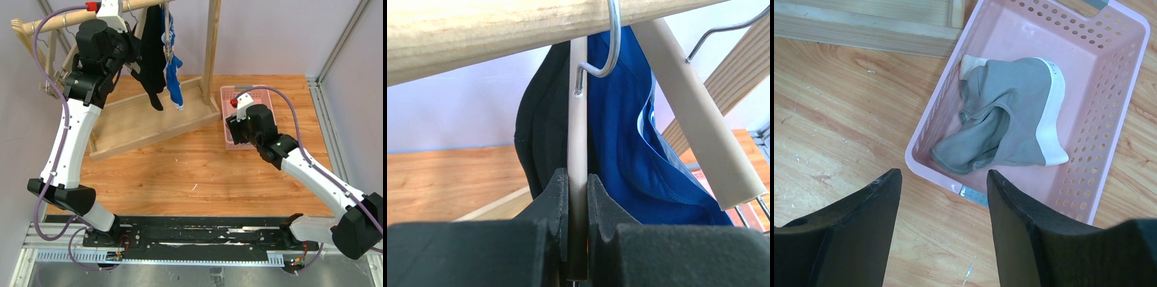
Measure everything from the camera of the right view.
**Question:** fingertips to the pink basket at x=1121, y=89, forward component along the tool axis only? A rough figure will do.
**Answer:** 171 mm

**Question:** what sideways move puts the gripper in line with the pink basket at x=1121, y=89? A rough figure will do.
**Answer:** 211 mm to the right

